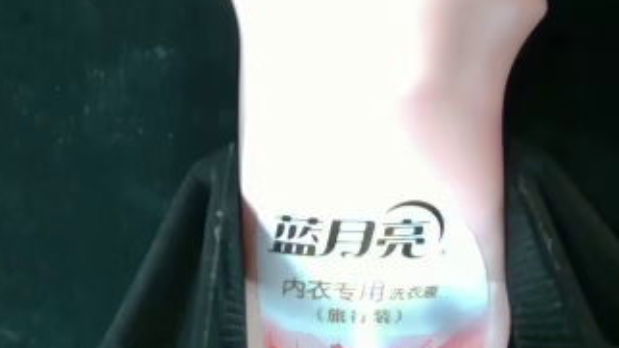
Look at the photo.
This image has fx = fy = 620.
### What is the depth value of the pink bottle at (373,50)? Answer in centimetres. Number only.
8.9

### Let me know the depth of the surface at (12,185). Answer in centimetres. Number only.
13.0

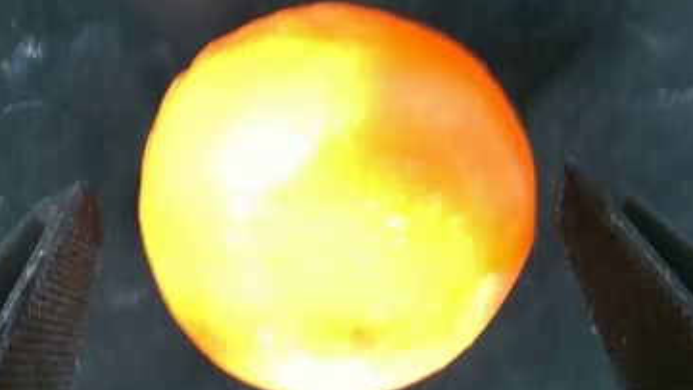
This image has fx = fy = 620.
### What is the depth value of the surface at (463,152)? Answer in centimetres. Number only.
9.8

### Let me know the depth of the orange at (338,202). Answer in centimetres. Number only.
9.2

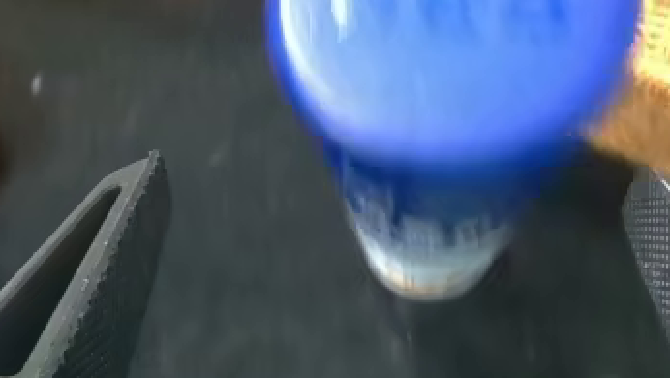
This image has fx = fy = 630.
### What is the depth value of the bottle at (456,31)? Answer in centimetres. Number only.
8.2

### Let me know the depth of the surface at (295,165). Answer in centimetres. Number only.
25.6

